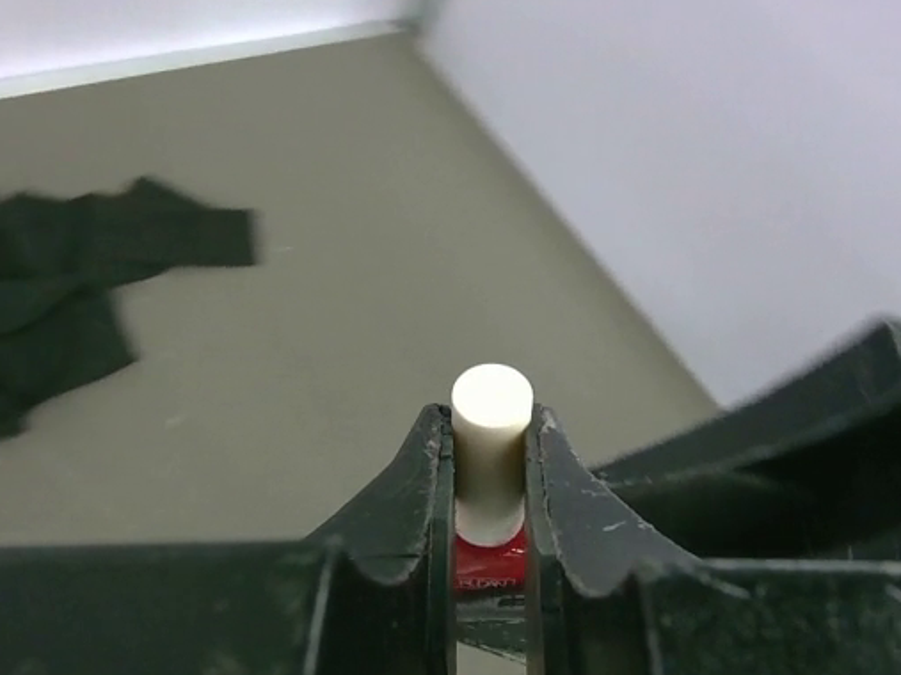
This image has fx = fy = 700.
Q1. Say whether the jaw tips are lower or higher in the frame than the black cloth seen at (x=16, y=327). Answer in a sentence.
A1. The jaw tips are lower in the frame.

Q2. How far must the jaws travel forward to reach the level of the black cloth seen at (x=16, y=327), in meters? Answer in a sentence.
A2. In the gripper's forward direction, the gap from the tips to the black cloth seen at (x=16, y=327) measures 0.202 meters.

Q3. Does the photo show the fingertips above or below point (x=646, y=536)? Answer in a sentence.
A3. In the photo, the fingertips are above point (x=646, y=536).

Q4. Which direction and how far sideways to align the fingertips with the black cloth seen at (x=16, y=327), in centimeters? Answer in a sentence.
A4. To line the gripper up with the black cloth seen at (x=16, y=327), it needs to move 30.7 centimeters left.

